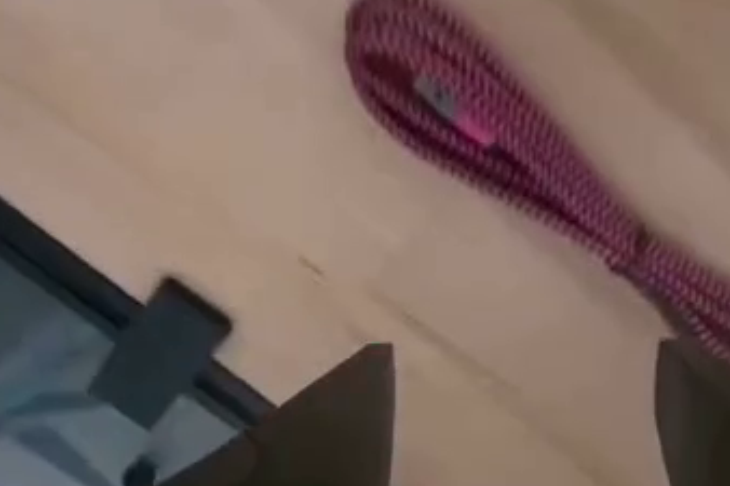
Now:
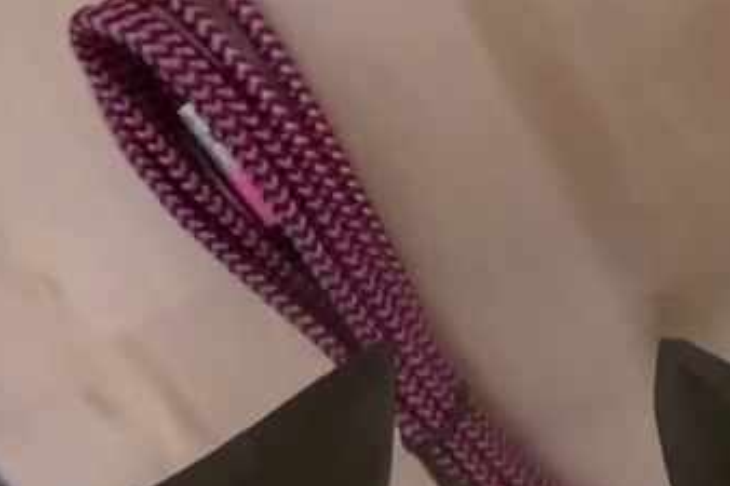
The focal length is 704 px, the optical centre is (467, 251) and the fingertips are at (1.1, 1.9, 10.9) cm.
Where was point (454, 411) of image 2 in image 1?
[640, 243]
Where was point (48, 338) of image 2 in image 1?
[311, 304]
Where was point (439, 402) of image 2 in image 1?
[628, 239]
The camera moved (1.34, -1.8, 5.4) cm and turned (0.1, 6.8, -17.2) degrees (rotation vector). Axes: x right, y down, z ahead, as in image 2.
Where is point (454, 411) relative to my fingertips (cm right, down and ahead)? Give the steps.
Match in image 1: (640, 243)
Lens distortion: small
Corrected for the turn = (640, 243) rotated by (-0.1, -6.8, 17.2) degrees = (549, 282)
Parallax in y = 282 - 411 = -129 px
Pixels from centre = 282 - 251 = 31 px
Depth = (focal length * move down - pixels from centre * move ahead) / parallax = (704 * (-1.8) - 31 * 5.4) / (-129) = (-1267.2 - 167.4) / (-129) = -1434.6 / (-129) = 11.1 cm
Right of the camera = (x - centre x) * depth / focal length = (454 - 467) * 11.1 / 704 = -0.2 cm
Down from the camera = (y - centre y) * depth / focal length = (411 - 251) * 11.1 / 704 = 2.5 cm
From the fingertips = (right, down, depth) - fingertips = (-0.2, 2.5, 11.1) - (1.1, 1.9, 10.9) = (-1.3, 0.6, 0.2) cm
Would the fingertips close on that exact spot? yes
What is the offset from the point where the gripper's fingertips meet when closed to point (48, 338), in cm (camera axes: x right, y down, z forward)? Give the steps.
Match in image 1: (311, 304)
Lens distortion: small
Corrected for the turn = (311, 304) rotated by (-0.1, -6.8, 17.2) degrees = (212, 244)
Parallax in x = 212 - 48 = 164 px
Pixels from centre = 212 - 467 = -255 px
Depth = (focal length * move right - pixels from centre * move ahead) / parallax = (704 * 1.34 - (-255) * 5.4) / 164 = (943.36 - (-1377)) / 164 = 2320.36 / 164 = 14.1 cm
Right of the camera = (x - centre x) * depth / focal length = (48 - 467) * 14.1 / 704 = -8.4 cm
Down from the camera = (y - centre y) * depth / focal length = (338 - 251) * 14.1 / 704 = 1.7 cm
From the fingertips = (right, down, depth) - fingertips = (-8.4, 1.7, 14.1) - (1.1, 1.9, 10.9) = (-9.5, -0.2, 3.2) cm
Would the fingertips close on that exact spot? no
